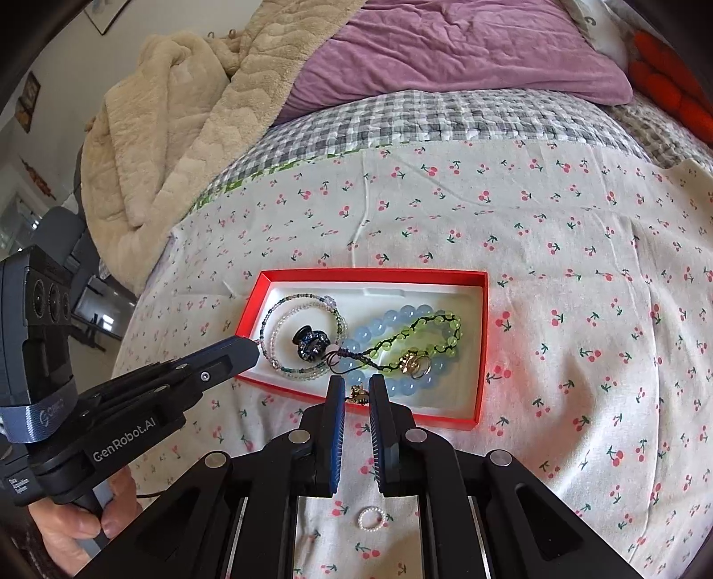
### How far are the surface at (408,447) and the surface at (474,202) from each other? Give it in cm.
About 25.7 cm.

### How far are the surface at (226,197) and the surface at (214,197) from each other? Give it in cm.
About 4.5 cm.

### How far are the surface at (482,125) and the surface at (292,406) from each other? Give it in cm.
About 37.9 cm.

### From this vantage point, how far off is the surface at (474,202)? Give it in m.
About 0.250 m.

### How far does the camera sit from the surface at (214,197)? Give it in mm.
About 395 mm.

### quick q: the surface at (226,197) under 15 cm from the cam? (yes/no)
No.

